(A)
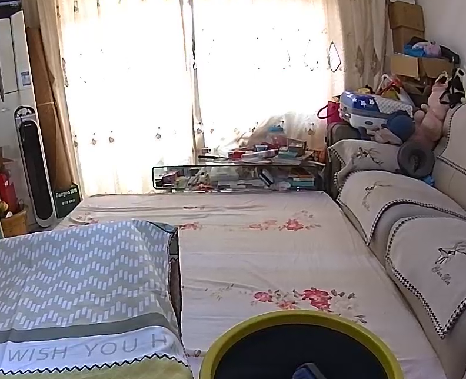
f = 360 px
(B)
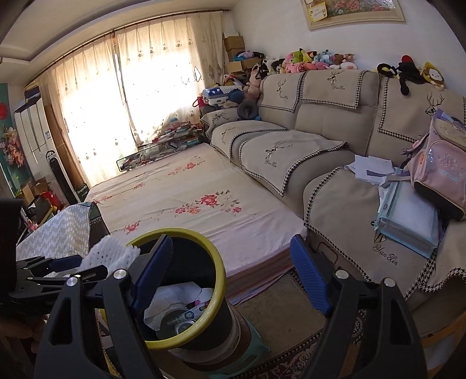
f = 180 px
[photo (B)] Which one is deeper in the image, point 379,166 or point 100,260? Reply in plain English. It's point 379,166.
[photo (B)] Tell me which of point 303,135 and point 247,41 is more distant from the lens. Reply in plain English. The farther one is point 247,41.
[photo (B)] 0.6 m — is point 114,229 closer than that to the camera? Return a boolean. false
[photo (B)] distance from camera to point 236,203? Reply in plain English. Roughly 1.14 m from the viewpoint.
